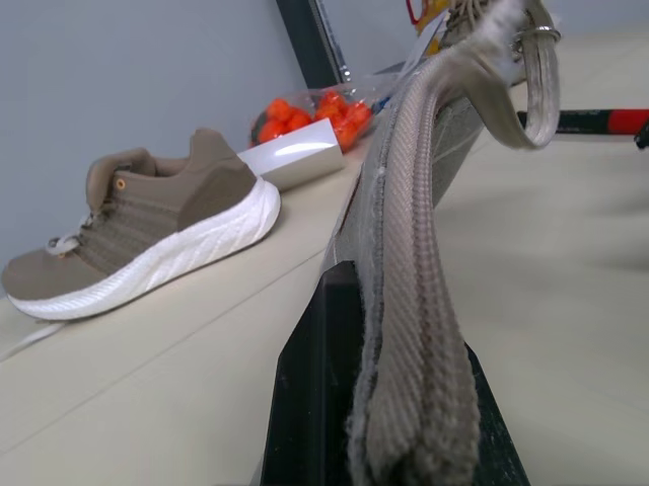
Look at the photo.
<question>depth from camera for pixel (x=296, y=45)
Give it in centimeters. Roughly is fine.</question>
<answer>Depth: 96 cm.</answer>
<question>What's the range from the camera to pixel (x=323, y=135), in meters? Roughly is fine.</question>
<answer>About 0.42 m from the camera.</answer>
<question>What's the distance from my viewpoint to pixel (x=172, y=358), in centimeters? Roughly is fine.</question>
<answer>25 cm or so.</answer>
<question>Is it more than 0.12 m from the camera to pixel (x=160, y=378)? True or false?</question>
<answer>True</answer>
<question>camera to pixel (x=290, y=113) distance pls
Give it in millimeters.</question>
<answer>The depth is 534 mm.</answer>
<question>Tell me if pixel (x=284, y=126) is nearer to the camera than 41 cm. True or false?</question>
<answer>False</answer>
